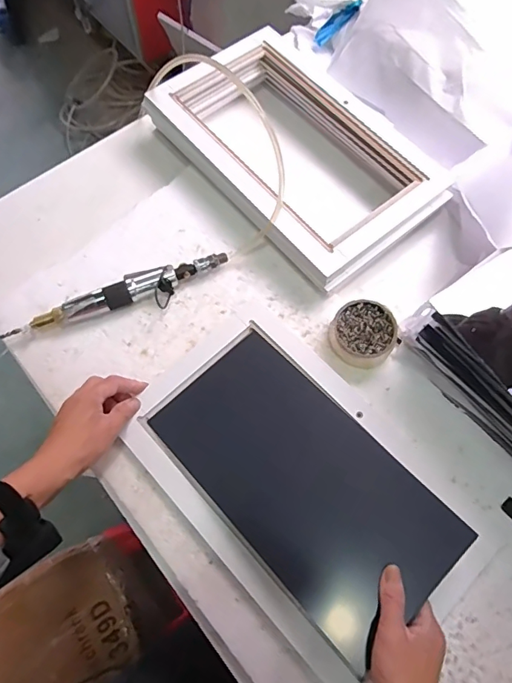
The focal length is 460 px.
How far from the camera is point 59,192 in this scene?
2.480 ft

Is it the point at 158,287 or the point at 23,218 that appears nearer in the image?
the point at 158,287

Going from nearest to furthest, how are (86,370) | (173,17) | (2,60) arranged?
(86,370) < (173,17) < (2,60)

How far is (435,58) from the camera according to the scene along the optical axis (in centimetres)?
71.4

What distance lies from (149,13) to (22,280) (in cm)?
129.0

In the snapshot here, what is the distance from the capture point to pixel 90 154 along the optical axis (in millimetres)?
775

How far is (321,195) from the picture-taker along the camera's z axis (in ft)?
2.58

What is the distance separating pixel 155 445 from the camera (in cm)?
57.4

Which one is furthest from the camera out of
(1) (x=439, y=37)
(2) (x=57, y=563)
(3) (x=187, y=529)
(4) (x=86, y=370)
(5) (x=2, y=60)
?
(5) (x=2, y=60)

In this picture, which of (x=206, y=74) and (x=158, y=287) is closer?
(x=158, y=287)

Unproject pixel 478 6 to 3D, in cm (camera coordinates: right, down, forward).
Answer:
(37.1, -55.9, 77.4)

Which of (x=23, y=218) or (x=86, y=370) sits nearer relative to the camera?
(x=86, y=370)

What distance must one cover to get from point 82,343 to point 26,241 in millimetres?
217

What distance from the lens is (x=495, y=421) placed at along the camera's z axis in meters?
0.58

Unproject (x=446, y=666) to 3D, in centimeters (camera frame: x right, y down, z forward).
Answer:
(20.8, 35.4, 50.5)

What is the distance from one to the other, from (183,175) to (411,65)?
1.294 ft

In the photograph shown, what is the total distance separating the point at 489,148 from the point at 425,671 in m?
0.69

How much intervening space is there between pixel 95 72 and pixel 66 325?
174.2 cm

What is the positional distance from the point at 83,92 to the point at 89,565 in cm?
190.2

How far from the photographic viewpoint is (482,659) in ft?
1.66

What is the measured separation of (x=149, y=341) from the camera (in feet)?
2.08

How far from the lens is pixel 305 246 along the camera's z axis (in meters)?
0.63

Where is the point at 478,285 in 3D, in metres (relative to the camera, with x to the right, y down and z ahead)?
(0.751, -0.189, 1.564)
